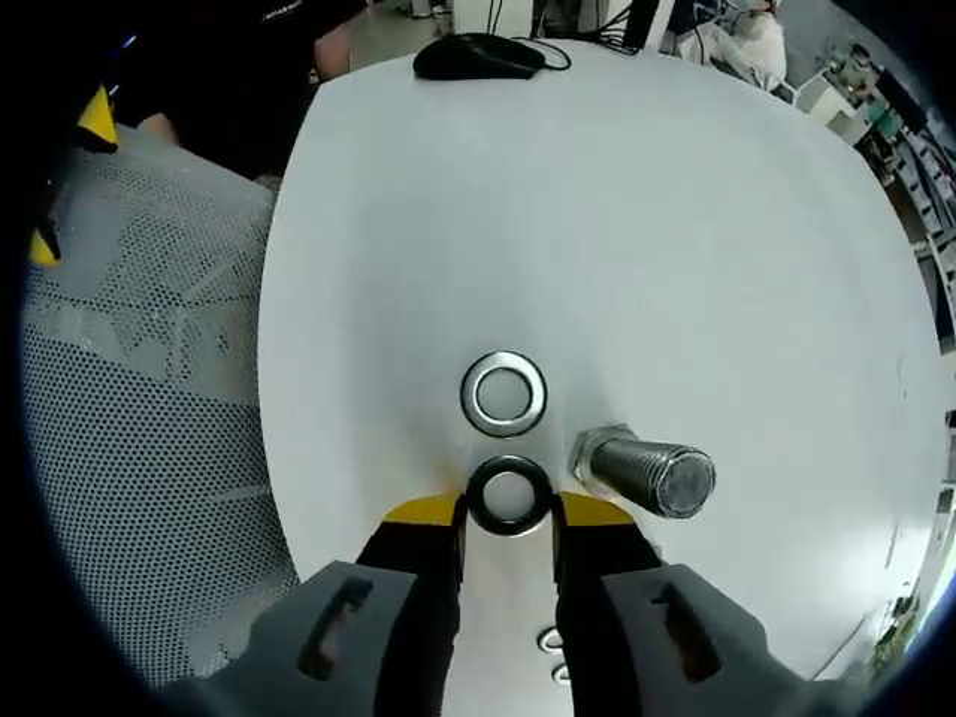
Find the true width of the washer at pixel (513, 362). (in centimetres) Around 3.6 cm
What's the z-distance of the washer at pixel (513, 362) from the camera (centimetres)? Around 13.7 cm
